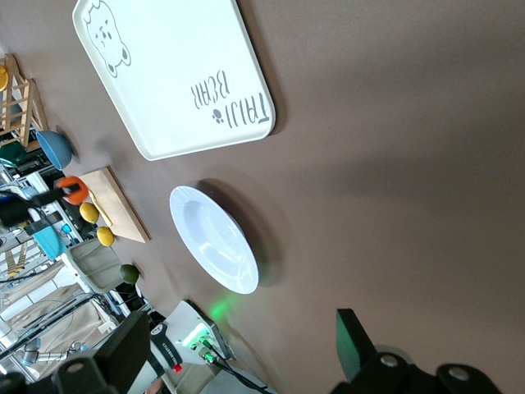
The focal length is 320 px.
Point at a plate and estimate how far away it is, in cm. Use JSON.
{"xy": [210, 233], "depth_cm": 59.8}
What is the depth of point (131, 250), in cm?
118.2
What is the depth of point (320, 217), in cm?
37.6
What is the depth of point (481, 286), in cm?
27.8
